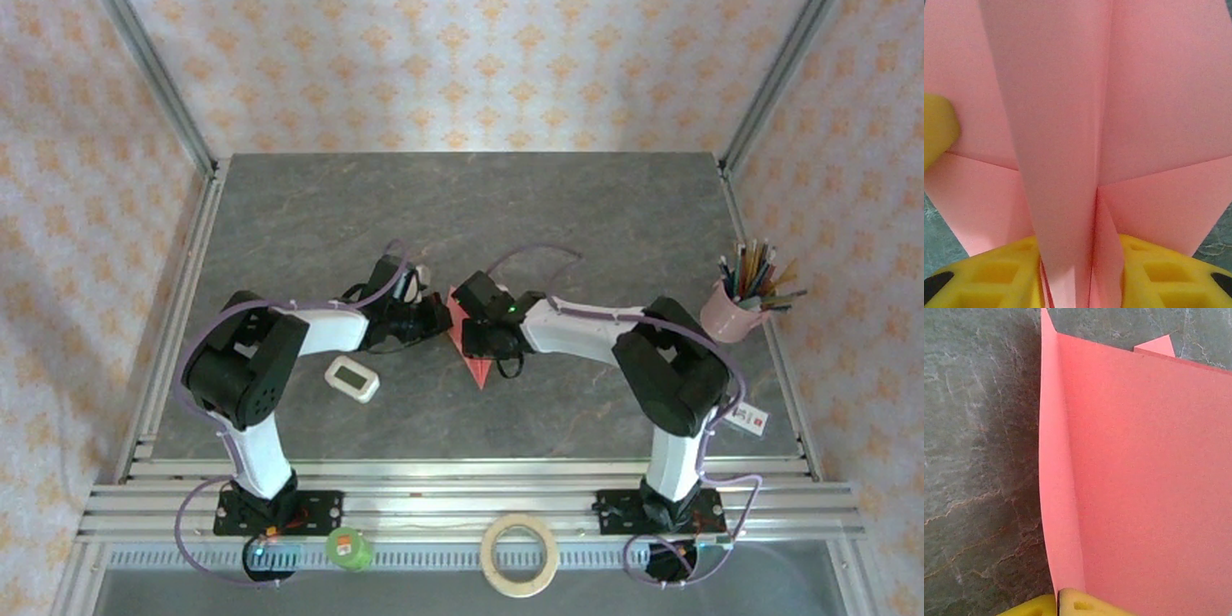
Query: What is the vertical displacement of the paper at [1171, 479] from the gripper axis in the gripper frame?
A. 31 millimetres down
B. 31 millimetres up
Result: B
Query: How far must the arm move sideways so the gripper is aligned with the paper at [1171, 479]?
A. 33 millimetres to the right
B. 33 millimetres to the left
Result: A
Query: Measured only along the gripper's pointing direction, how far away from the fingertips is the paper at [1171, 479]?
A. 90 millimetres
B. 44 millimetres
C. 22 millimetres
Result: C
